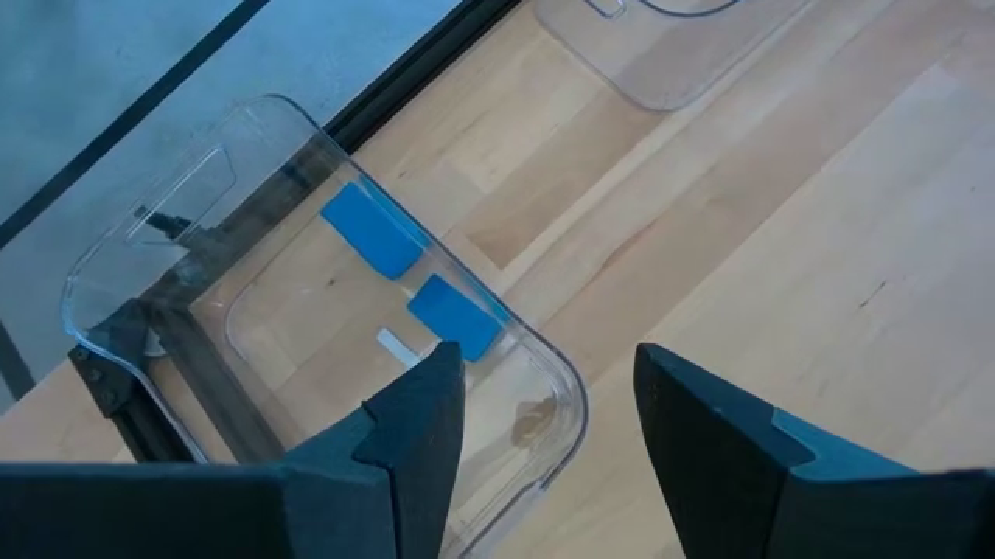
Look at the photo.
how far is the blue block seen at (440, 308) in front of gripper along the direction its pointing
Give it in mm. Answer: Roughly 209 mm ahead of the tips.
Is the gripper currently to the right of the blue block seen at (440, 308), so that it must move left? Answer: Yes.
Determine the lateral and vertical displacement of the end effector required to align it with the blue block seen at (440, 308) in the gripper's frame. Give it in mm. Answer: Go 51 mm to the left and 73 mm down.
